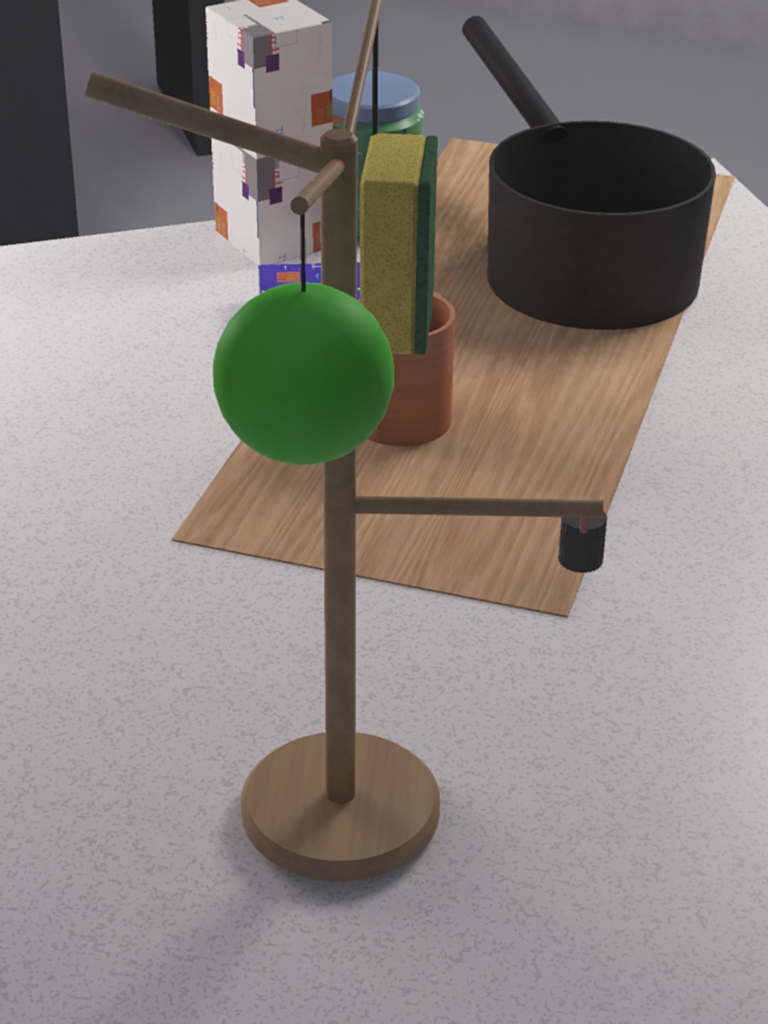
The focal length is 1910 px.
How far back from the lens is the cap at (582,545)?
0.88 meters.

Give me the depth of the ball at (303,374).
0.67 meters.

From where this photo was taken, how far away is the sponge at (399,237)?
0.93 meters.

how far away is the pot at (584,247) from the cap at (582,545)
0.54 meters.

